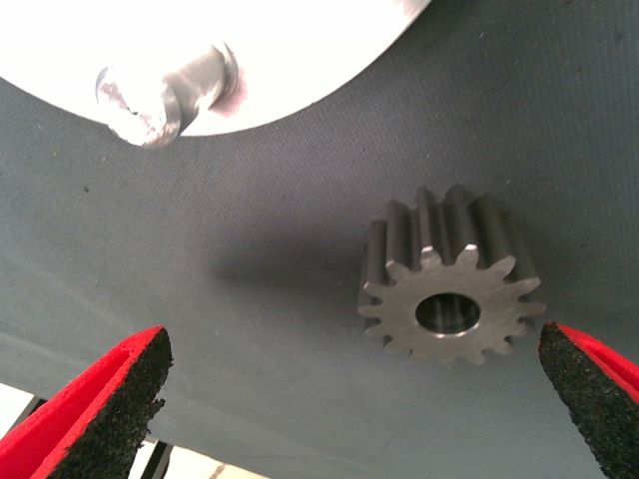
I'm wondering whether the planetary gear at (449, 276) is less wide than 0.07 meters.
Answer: Yes
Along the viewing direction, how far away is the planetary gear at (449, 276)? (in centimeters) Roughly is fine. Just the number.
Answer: 8
